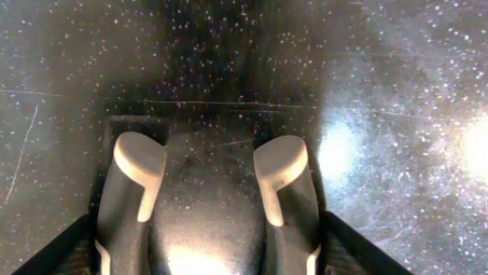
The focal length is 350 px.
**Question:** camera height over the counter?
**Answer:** 3.3 in

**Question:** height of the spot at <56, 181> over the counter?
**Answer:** 0.0 in

